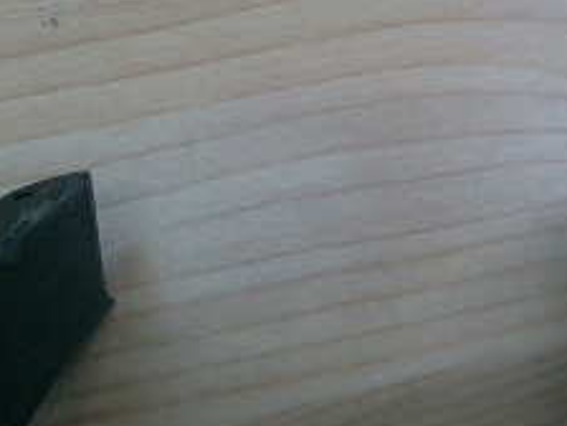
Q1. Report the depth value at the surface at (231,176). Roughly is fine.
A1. About 11 cm.

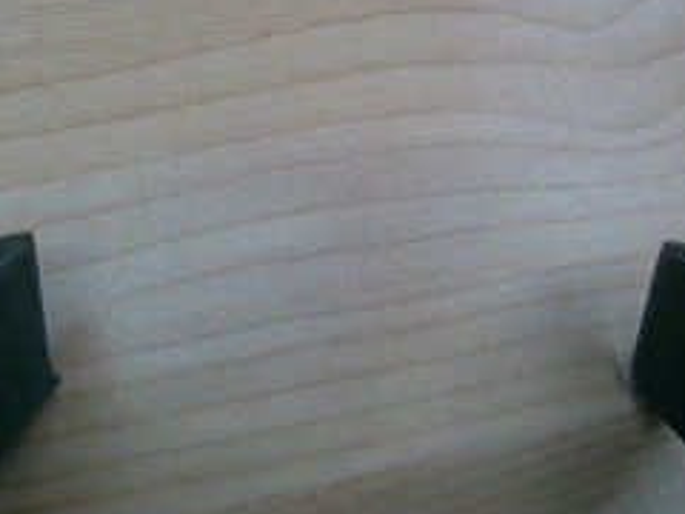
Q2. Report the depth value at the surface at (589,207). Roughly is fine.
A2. About 12 cm.

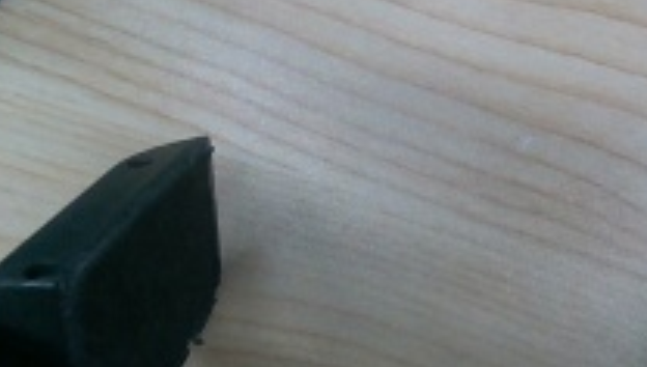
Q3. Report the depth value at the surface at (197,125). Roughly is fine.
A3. About 12 cm.

